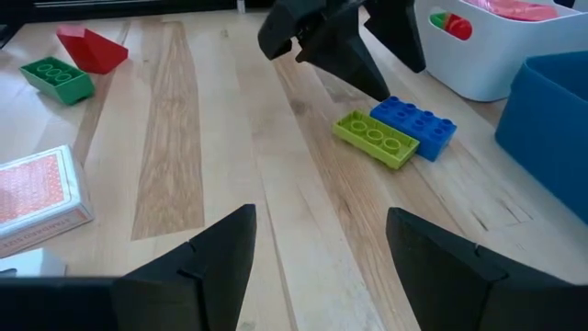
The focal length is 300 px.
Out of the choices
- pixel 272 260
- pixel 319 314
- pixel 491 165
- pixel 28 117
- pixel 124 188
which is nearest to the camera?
pixel 319 314

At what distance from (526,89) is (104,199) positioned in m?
0.314

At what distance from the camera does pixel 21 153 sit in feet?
0.793

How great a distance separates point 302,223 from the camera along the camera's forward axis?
20.0 centimetres

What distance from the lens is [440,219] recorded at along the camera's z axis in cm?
20.4

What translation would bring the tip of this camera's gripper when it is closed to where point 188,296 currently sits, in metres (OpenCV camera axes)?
(-0.030, 0.005, -0.055)

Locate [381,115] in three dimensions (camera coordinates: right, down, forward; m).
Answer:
(0.074, -0.043, 0.254)

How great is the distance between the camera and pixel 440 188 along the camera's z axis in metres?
0.223

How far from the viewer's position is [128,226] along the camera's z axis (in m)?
0.196

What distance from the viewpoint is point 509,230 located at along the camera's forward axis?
7.80 inches

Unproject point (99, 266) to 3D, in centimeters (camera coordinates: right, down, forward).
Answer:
(-11.6, 5.9, 17.6)

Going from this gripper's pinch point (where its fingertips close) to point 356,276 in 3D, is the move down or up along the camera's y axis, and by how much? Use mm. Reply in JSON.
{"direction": "down", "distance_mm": 46}

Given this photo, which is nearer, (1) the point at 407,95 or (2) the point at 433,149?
(2) the point at 433,149

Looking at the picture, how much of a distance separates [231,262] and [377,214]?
14.8 cm

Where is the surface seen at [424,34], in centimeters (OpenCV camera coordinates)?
(14.3, -14.5, 32.9)

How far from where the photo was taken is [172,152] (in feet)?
0.806

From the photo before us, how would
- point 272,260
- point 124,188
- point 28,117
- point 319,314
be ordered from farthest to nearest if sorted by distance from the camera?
point 28,117 → point 124,188 → point 272,260 → point 319,314

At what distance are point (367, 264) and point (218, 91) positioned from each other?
22.5 cm

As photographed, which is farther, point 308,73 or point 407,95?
point 308,73

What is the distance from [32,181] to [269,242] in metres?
0.162

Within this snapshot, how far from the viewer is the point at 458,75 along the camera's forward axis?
0.993 ft

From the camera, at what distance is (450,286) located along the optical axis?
7.0 cm

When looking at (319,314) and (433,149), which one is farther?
(433,149)

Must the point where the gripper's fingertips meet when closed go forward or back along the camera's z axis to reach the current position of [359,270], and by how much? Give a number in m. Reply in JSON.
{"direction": "forward", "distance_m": 0.068}

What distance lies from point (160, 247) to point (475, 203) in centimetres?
21.6

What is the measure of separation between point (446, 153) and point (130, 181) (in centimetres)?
25.3

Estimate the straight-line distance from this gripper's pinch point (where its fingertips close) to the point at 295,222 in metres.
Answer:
0.093
